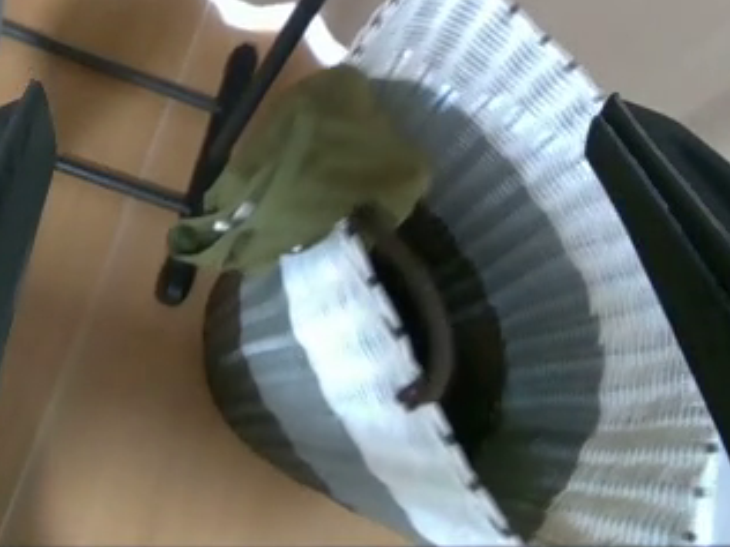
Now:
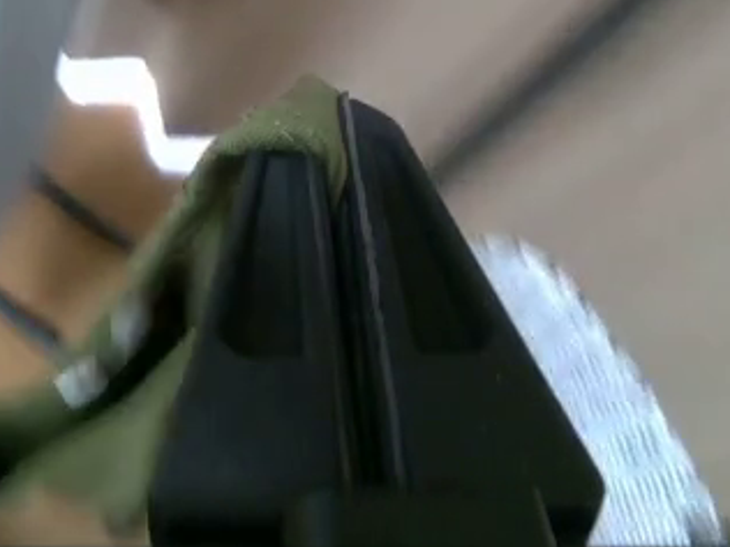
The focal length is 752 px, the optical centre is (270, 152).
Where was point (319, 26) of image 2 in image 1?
out of view
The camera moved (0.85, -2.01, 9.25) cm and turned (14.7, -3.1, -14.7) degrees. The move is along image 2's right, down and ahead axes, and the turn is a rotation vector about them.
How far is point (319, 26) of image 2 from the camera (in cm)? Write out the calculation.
Match in image 1: out of view, so can't triangulate
Depth by eye ≈ 76.6 cm
